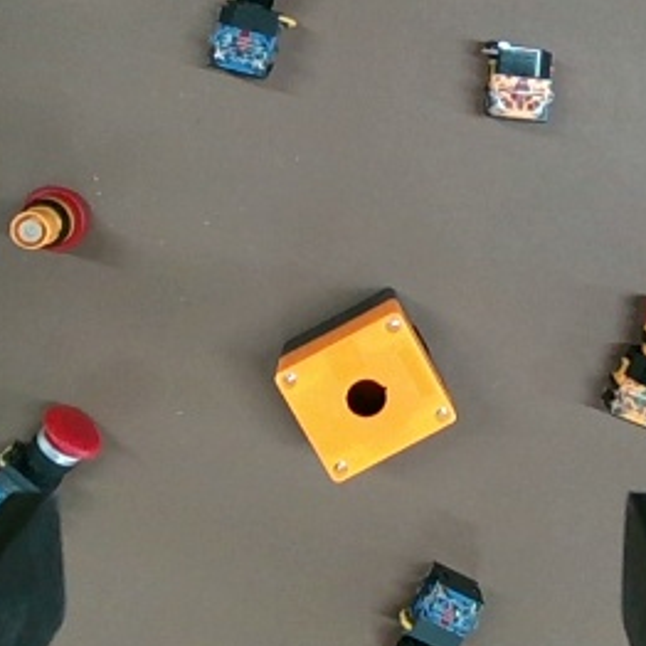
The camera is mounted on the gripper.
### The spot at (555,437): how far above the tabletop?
0.000 m

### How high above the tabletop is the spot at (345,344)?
0.064 m

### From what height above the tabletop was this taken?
0.575 m

